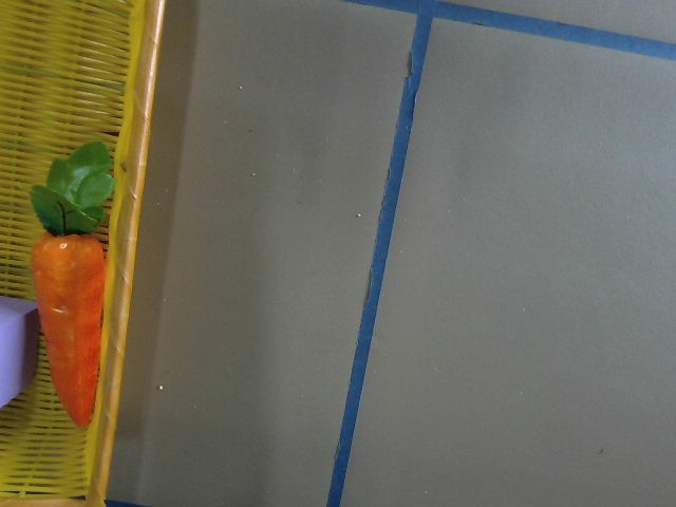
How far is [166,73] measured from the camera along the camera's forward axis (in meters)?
0.320

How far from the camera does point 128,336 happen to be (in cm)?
35.2

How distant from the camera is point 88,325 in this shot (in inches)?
12.50

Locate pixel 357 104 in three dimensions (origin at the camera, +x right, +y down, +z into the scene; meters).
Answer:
(0.012, -0.098, 0.324)

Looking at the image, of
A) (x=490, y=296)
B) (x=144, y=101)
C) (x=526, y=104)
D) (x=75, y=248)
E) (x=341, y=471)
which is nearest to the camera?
(x=144, y=101)

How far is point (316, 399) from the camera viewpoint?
360 mm

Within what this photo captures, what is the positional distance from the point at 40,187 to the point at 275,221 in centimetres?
13.9

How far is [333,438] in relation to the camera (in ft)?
1.200

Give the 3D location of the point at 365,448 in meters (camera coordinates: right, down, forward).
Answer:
(0.020, 0.148, 0.367)

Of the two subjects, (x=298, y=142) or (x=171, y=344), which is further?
(x=171, y=344)

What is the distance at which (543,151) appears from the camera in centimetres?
32.9

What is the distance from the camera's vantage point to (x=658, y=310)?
347 mm

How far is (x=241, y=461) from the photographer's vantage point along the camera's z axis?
1.211 feet

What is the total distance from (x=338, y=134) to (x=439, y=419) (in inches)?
8.65

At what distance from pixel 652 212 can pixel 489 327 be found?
5.35 inches

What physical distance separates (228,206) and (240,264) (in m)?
0.041

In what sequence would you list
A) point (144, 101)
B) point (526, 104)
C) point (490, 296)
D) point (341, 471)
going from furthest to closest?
point (341, 471) → point (490, 296) → point (526, 104) → point (144, 101)

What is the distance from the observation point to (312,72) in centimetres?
32.0

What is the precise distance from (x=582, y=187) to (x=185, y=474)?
356mm

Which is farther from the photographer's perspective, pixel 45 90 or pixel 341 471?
pixel 341 471

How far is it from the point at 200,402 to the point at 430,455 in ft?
0.579

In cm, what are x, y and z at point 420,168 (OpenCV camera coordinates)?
(5.5, -5.7, 33.1)
